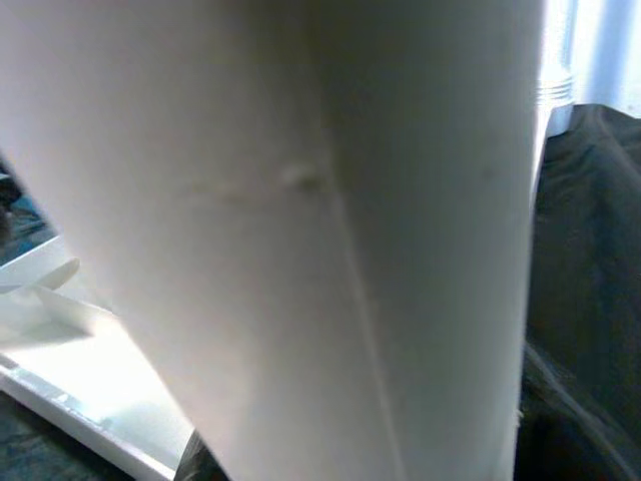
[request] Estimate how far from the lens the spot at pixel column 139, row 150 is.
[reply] ~3.5 cm.
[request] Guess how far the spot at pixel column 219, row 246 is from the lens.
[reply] ~3.8 cm.
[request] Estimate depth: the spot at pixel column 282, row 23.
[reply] ~2.8 cm.
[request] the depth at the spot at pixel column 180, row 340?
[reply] ~4.8 cm.
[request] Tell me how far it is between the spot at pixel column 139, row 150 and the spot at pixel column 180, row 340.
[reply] ~2.3 cm.
